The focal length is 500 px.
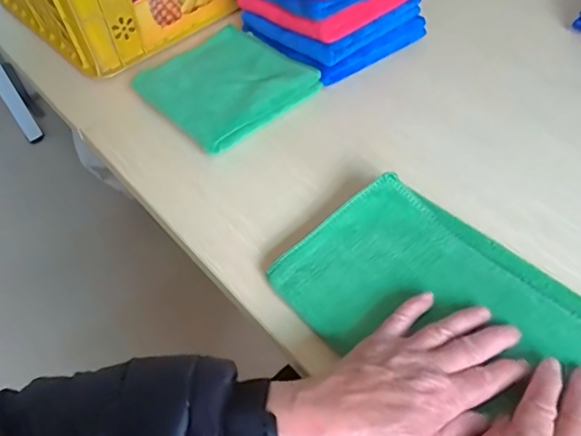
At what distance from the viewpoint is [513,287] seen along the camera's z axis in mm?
404

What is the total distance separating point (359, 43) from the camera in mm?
622

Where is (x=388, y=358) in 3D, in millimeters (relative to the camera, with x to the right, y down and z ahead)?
(65, 94, 337)

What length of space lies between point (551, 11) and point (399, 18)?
0.202m

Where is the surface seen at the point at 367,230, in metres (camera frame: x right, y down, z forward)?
(0.068, 0.011, 0.446)

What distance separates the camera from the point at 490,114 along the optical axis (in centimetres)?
56.5

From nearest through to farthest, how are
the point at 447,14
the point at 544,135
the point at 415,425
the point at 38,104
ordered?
the point at 415,425 → the point at 544,135 → the point at 447,14 → the point at 38,104

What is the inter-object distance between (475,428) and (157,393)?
0.203 metres

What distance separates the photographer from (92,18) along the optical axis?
639 mm

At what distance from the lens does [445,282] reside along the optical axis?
40.8 centimetres

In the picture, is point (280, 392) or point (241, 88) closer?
point (280, 392)

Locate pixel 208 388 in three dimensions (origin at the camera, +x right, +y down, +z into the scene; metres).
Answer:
(-0.050, 0.103, 0.298)

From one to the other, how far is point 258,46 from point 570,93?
37.1 centimetres

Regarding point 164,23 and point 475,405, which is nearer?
point 475,405

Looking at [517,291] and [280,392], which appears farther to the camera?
[517,291]

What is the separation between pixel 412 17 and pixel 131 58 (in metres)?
0.389

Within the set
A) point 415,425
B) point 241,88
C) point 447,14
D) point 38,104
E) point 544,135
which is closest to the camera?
point 415,425

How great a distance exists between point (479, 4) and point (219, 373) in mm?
610

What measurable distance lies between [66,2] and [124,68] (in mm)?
107

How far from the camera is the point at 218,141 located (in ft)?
1.751

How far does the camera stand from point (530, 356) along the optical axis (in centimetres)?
36.8

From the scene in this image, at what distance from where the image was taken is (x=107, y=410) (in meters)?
0.306

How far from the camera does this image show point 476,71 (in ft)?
2.004
